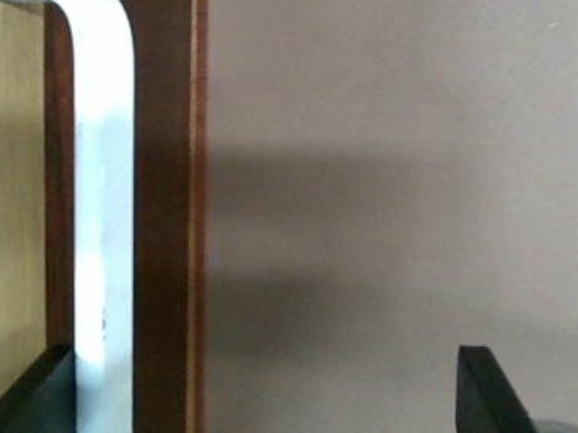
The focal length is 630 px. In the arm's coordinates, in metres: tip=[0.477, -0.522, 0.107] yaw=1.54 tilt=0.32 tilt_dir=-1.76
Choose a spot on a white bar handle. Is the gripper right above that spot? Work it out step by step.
White bar handle: pixel (103, 199)
Spot straight below the gripper: (373, 271)
Error right in the image ≈ -0.025 m
Error up in the image ≈ 0.050 m
Image right, in the arm's axes = (cos(yaw), sin(yaw)) = (cos(1.54), sin(1.54)) = (0.031, 1.000)
Image up, in the arm's axes = (-sin(yaw), cos(yaw)) = (-1.000, 0.031)
Move = error right × image right + error up × image up = -0.025 × (0.031, 1.000) + 0.050 × (-1.000, 0.031) = (-0.051, -0.023) m
Target = tip + move = (0.477, -0.522) + (-0.051, -0.023) = (0.426, -0.545) m
Length of the move = √((-0.051)² + (-0.023)²) = 0.056 m
Lined up (within 0.02 m)? 0.056 ≥ 0.02, so no
